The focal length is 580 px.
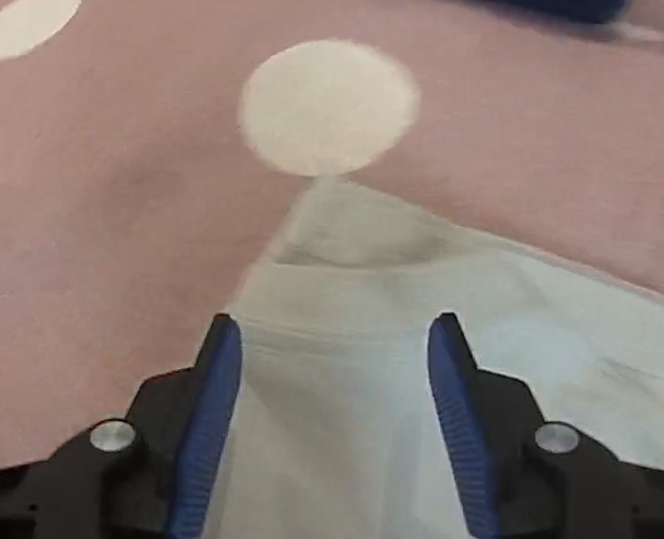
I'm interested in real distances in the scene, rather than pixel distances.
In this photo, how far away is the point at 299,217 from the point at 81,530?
14.6 centimetres

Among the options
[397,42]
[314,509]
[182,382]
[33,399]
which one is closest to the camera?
[182,382]

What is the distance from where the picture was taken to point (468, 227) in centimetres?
19.1

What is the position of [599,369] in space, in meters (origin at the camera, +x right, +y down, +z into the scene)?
(0.079, 0.032, 0.160)

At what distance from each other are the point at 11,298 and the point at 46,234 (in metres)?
0.029

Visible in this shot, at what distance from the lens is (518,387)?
0.096 metres

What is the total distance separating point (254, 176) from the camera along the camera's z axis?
0.211 m

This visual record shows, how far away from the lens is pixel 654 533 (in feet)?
0.220

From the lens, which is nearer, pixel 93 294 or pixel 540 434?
pixel 540 434

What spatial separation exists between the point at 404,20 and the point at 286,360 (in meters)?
0.168

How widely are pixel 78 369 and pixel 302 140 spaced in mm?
117

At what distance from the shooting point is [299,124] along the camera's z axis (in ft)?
0.725

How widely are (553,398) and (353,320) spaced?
0.065 metres

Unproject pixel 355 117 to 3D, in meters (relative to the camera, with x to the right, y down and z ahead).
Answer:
(0.009, -0.059, 0.221)

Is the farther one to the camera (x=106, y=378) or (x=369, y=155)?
(x=369, y=155)

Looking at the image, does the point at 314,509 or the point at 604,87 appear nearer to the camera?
the point at 314,509

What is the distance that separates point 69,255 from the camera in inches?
7.94

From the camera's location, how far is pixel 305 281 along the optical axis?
18.9cm

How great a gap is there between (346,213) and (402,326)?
0.046 meters

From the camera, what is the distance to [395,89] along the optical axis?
0.226 meters

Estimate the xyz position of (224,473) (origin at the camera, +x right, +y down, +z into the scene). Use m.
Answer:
(-0.031, 0.060, 0.161)

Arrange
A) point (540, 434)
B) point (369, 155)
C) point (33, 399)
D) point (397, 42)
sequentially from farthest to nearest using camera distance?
point (397, 42), point (369, 155), point (33, 399), point (540, 434)

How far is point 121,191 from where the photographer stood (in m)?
0.214
